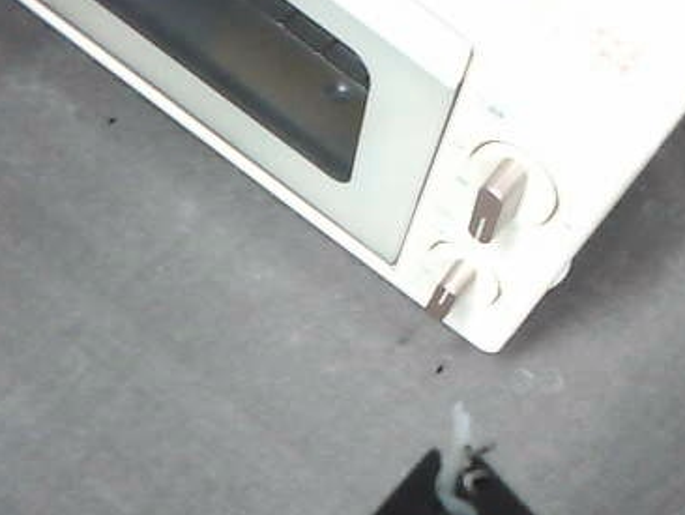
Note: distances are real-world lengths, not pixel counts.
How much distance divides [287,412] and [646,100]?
229mm

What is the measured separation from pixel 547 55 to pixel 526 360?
0.212 meters

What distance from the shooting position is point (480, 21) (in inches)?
10.49

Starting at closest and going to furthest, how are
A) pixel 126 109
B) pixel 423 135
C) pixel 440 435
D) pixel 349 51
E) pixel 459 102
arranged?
pixel 459 102 < pixel 423 135 < pixel 349 51 < pixel 440 435 < pixel 126 109

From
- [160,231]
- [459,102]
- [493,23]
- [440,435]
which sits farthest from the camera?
[160,231]

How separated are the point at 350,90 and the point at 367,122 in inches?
1.39

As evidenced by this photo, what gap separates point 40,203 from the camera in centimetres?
44.2

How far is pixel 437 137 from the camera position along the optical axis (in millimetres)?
314

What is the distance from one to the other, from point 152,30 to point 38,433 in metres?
0.196

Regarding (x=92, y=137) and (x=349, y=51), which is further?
(x=92, y=137)

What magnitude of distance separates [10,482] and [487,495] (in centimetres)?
32.1

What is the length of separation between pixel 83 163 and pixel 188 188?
0.171 feet

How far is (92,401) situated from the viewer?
40.0 centimetres

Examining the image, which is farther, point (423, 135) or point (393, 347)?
point (393, 347)

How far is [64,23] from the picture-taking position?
0.464m

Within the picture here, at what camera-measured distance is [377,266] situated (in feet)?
1.382

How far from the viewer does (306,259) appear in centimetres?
44.7

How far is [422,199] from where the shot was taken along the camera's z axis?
350 mm

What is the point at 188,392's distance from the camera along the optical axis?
0.407 m

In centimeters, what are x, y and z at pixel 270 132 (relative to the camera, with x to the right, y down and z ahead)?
(-3.3, -5.8, 40.6)

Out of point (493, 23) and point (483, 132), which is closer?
point (493, 23)

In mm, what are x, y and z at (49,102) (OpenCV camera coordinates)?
(-150, -80, 470)

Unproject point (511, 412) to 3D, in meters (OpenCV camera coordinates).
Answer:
(0.086, 0.079, 0.421)
